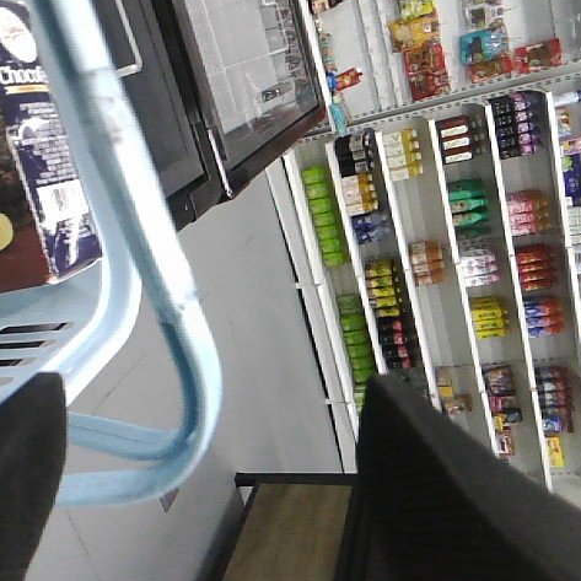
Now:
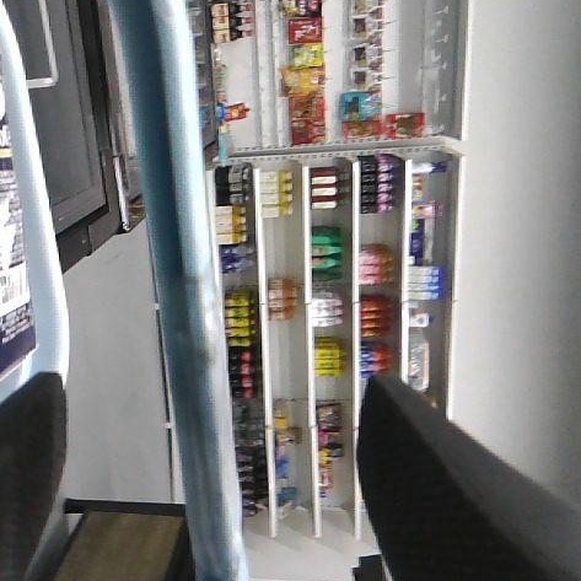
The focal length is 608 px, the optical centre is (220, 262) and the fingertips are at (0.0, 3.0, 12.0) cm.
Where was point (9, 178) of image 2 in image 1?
[48, 109]
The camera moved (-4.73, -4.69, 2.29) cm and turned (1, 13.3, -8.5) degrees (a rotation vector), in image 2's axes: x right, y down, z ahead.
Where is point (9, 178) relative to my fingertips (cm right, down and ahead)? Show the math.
Same point in image 1: (48, 109)
Lens distortion: small
With the camera's turn undone = (48, 109) rotated by (-1, -13.3, 8.5) degrees = (-89, 69)
Parallax in y = 69 - 178 = -109 px
Pixels from centre = 69 - 262 = -193 px
Depth = (focal length * move down - pixels from centre * move ahead) / parallax = (608 * (-4.69) - (-193) * 2.29) / (-109) = (-2851.52 - (-441.97)) / (-109) = -2409.55 / (-109) = 22.1 cm
Right of the camera = (x - centre x) * depth / focal length = (9 - 220) * 22.1 / 608 = -7.7 cm
Down from the camera = (y - centre y) * depth / focal length = (178 - 262) * 22.1 / 608 = -3.1 cm
From the fingertips = (right, down, depth) - fingertips = (-7.7, -3.1, 22.1) - (0.0, 3.0, 12.0) = (-7.7, -6.1, 10.1) cm
Between the fingers? no
